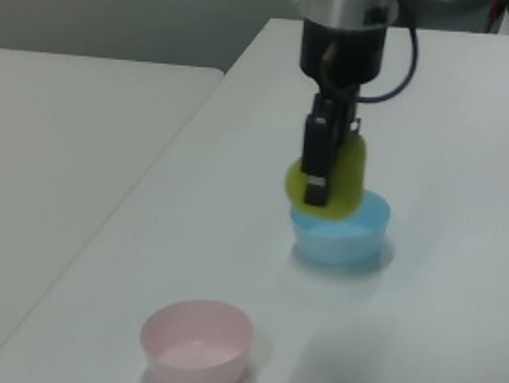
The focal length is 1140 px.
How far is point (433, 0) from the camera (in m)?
0.846
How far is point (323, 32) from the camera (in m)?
0.989
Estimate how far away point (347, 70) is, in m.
0.993
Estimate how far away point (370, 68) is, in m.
0.999
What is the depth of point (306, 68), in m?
1.012
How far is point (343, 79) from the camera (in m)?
0.998
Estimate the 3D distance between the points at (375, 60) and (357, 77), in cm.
2.3
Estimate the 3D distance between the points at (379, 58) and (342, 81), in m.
0.039
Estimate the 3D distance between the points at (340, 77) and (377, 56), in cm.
3.8
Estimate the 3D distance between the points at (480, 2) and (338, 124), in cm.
21.2
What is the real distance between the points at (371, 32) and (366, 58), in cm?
2.5
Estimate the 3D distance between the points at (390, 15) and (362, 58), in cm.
4.3
